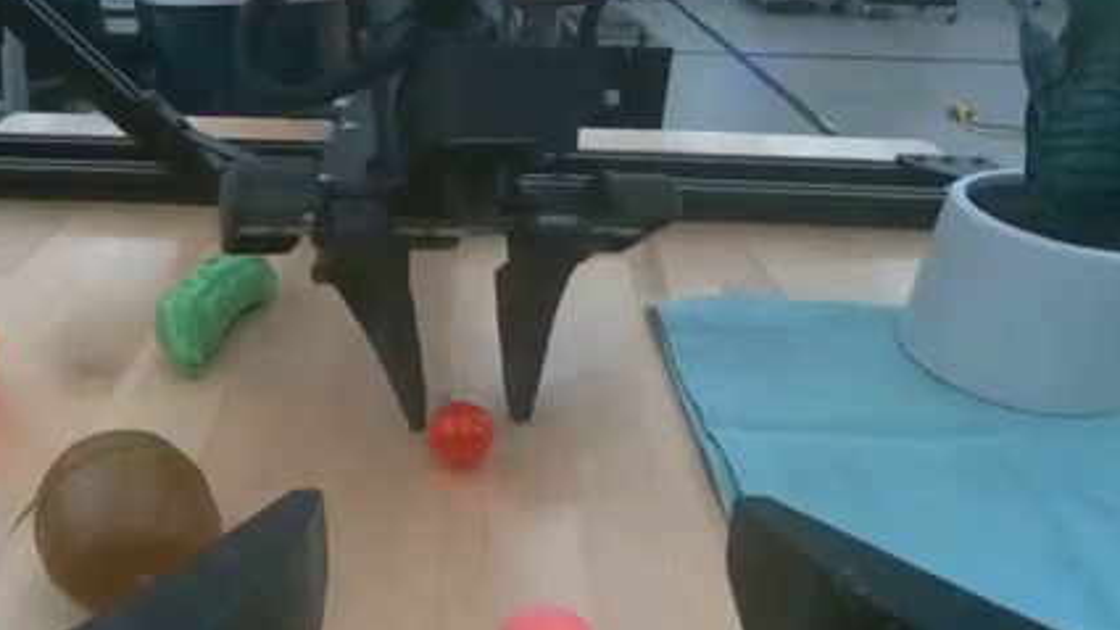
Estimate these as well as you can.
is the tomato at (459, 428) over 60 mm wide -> no
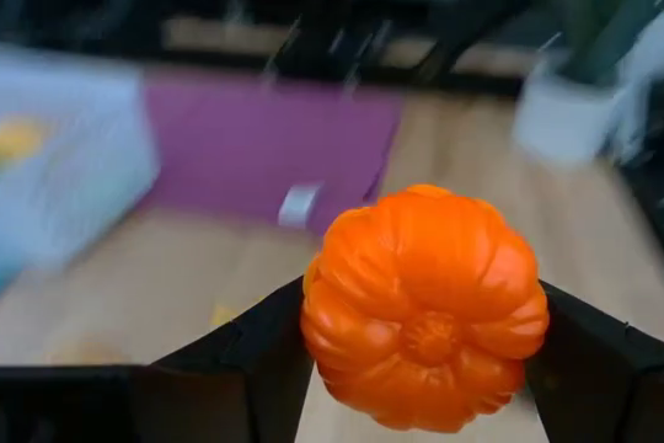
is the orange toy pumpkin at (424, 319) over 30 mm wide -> yes
